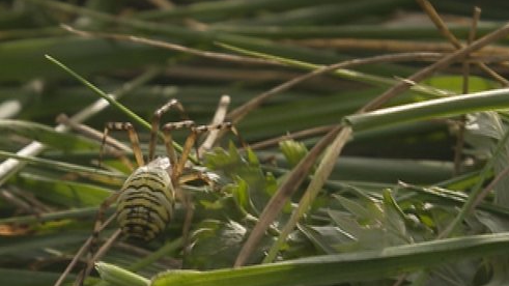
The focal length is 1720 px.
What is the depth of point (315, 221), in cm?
26.1
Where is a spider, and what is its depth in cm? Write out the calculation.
Location: (156, 174)
Opposite edges: (99, 253), (191, 120)
Size in pixels = sqrt((191 - 99)^2 + (253 - 120)^2) = 162 px
Actual size: about 2.5 cm
Distance = focal length * actual size / size in pixels = 1720 * 2.5 / 162 = 26.5 cm
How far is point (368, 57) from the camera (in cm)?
31.9
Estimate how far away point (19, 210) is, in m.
0.300
